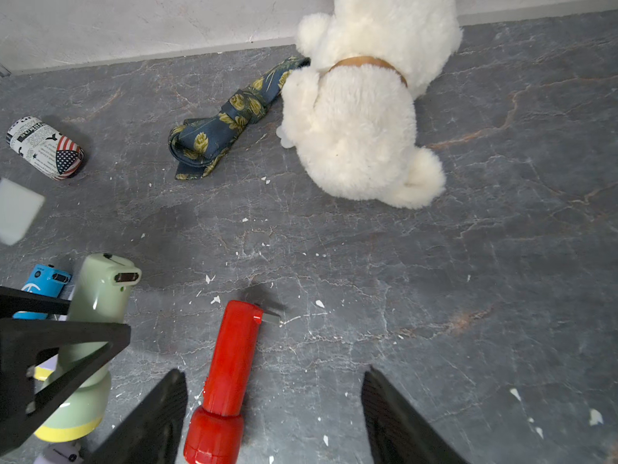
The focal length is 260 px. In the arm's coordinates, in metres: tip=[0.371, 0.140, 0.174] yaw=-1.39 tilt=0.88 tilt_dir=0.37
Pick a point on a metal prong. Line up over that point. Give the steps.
Metal prong: at (270, 318)
Where the gripper would land: (316, 361)
Gap right in the picture ≈ -0.038 m
Gap up in the picture ≈ 0.034 m
Picture right, in the arm's axes = (cos(yaw), sin(yaw)) = (cos(-1.39), sin(-1.39)) = (0.180, -0.984)
Picture up, in the arm's axes = (-sin(yaw), cos(yaw)) = (0.984, 0.180)
Move = gap right × picture right + gap up × picture up = -0.038 × (0.180, -0.984) + 0.034 × (0.984, 0.180) = (0.027, 0.044) m
New position = tip + move = (0.371, 0.140) + (0.027, 0.044) = (0.398, 0.184) m
Length of the move = √(0.027² + 0.044²) = 0.052 m
Lined up already (within 0.02 m)? 0.052 ≥ 0.02, so no
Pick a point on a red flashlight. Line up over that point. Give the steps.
Red flashlight: at (233, 358)
Where the gripper would land: (316, 361)
Gap right in the picture ≈ -0.068 m
Gap up in the picture ≈ 0.002 m
Picture right, in the arm's axes = (cos(yaw), sin(yaw)) = (cos(-1.39), sin(-1.39)) = (0.180, -0.984)
Picture up, in the arm's axes = (-sin(yaw), cos(yaw)) = (0.984, 0.180)
Move = gap right × picture right + gap up × picture up = -0.068 × (0.180, -0.984) + 0.002 × (0.984, 0.180) = (-0.010, 0.067) m
New position = tip + move = (0.371, 0.140) + (-0.010, 0.067) = (0.361, 0.207) m
Length of the move = √((-0.010)² + 0.067²) = 0.068 m
Lined up already (within 0.02 m)? 0.068 ≥ 0.02, so no
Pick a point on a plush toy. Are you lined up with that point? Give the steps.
Plush toy: at (361, 120)
Where the gripper would land: (316, 361)
Gap right in the picture ≈ 0.050 m
Gap up in the picture ≈ 0.159 m
Picture right, in the arm's axes = (cos(yaw), sin(yaw)) = (cos(-1.39), sin(-1.39)) = (0.180, -0.984)
Picture up, in the arm's axes = (-sin(yaw), cos(yaw)) = (0.984, 0.180)
Move = gap right × picture right + gap up × picture up = 0.050 × (0.180, -0.984) + 0.159 × (0.984, 0.180) = (0.165, -0.021) m
New position = tip + move = (0.371, 0.140) + (0.165, -0.021) = (0.536, 0.119) m
Length of the move = √(0.165² + (-0.021)²) = 0.166 m
Lined up (within 0.02 m)? 0.166 ≥ 0.02, so no
